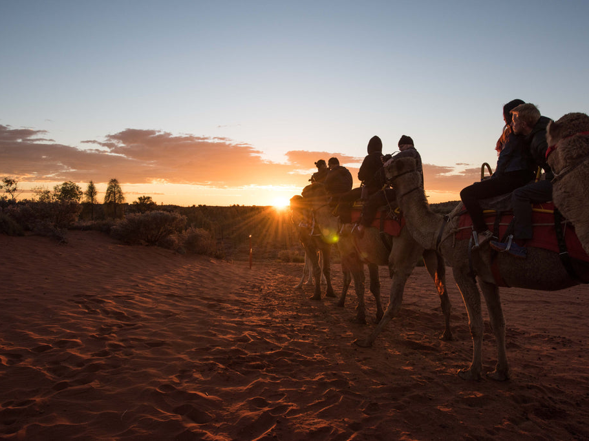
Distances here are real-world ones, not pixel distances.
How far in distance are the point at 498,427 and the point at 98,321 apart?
599cm

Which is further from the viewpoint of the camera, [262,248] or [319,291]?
[262,248]

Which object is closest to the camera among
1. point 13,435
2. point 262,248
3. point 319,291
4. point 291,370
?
point 13,435

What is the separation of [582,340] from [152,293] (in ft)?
30.3

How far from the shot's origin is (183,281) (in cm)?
1046

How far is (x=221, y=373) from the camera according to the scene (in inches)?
170

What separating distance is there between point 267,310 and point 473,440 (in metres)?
5.28

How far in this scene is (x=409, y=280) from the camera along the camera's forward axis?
43.0 ft

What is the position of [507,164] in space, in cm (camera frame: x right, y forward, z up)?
(266, 395, 69)

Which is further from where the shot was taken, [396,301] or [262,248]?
[262,248]

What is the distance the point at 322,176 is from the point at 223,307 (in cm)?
473

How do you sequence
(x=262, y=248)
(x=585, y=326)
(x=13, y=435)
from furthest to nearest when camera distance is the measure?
(x=262, y=248), (x=585, y=326), (x=13, y=435)

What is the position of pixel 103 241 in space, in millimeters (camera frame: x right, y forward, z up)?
(-7957, 14004, -899)

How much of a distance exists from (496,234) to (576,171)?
1008 mm

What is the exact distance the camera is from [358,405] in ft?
11.9

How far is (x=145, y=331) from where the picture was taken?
5.58m

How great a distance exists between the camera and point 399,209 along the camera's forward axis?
5400 mm

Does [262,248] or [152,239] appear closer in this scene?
[152,239]

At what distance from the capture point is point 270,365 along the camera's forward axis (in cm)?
465

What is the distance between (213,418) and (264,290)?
23.7 feet

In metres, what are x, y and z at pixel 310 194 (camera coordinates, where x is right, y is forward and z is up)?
(0.44, 8.68, 0.70)

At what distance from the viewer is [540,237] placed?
328 centimetres

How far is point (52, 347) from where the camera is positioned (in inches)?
181
